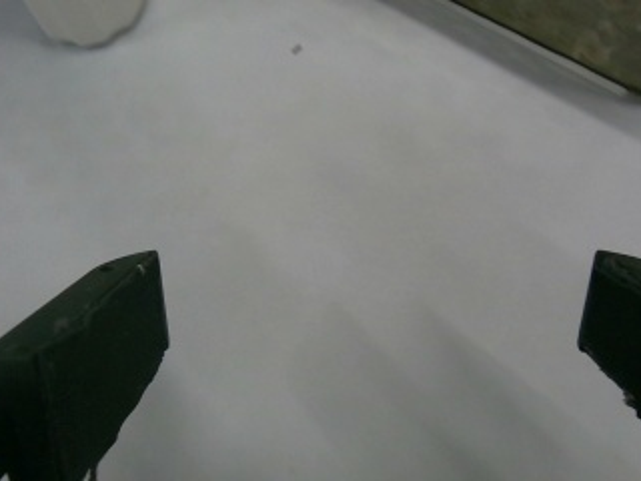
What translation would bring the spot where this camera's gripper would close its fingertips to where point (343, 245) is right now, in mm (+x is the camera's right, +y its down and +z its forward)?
(-4, -5, 37)

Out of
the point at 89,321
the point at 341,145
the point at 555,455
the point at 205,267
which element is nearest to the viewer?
the point at 89,321

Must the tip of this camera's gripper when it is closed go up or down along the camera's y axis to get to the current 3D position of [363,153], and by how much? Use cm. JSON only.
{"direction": "up", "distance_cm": 4.0}

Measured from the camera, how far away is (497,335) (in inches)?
5.14

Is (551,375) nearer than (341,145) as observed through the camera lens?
Yes

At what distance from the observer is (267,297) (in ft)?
0.465

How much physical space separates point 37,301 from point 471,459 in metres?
0.144

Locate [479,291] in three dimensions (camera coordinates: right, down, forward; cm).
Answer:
(5.1, 1.6, 13.8)

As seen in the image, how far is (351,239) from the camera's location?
0.150 meters

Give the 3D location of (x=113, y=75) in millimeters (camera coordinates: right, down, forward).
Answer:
(-95, -76, 201)

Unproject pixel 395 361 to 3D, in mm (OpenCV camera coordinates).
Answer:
(22, 36, 129)

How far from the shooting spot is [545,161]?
161 millimetres

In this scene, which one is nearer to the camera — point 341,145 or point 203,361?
point 203,361

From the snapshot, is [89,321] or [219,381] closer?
[89,321]

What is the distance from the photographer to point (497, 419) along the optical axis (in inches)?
4.70

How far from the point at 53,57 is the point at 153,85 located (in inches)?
2.29

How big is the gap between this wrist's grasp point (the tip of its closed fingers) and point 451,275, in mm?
42

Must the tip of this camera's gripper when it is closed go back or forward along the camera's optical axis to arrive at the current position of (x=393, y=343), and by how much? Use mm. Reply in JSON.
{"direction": "forward", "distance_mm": 19}

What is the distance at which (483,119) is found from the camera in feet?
0.568

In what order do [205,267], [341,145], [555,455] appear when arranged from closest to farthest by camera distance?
1. [555,455]
2. [205,267]
3. [341,145]

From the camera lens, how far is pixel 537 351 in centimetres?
12.7

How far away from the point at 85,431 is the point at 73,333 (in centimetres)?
1.5

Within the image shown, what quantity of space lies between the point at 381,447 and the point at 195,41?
193 millimetres

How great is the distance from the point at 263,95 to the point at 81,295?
13.8cm

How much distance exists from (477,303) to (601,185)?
2.70 inches

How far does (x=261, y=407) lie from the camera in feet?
0.411

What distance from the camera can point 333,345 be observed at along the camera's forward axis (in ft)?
0.435
